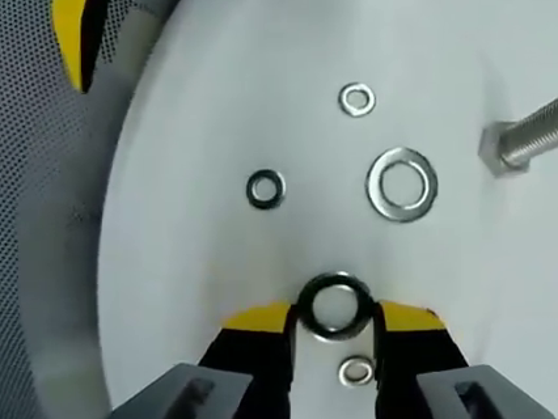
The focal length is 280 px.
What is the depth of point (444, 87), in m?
0.144
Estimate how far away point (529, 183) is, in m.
0.135
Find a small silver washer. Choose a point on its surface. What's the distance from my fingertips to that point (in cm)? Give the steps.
Where the fingertips would meet: pixel (329, 309), depth ≈ 12.5 cm
Small silver washer: pixel (356, 88), depth ≈ 14.3 cm
Forward = object depth − fingertip depth = 14.3 − 12.5 = 1.8 cm
Right of the fingertips ≈ 1.5 cm
Down from the fingertips ≈ -11.2 cm
Straight-line distance = √(forward² + right² + down²) = √(1.8² + 1.5² + (-11.2)²) = 11.4 cm
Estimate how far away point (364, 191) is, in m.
0.135
